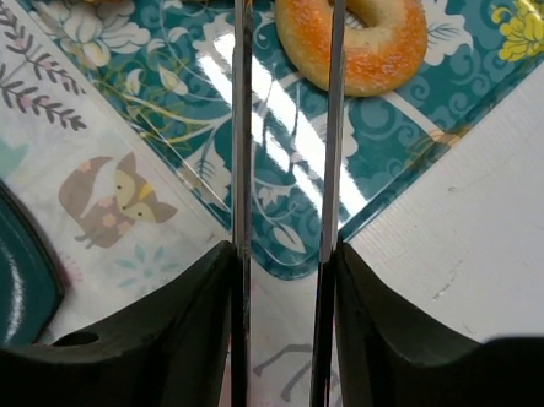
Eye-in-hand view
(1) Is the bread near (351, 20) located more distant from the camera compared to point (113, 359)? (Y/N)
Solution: Y
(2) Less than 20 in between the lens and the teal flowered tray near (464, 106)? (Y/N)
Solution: Y
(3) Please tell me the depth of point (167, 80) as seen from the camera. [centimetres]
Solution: 32 cm, roughly.
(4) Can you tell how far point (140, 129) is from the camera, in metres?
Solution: 0.32 m.
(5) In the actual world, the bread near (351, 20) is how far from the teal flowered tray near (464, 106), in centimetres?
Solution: Roughly 10 cm in a straight line.
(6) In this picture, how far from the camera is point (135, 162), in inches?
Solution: I'd estimate 13 in.
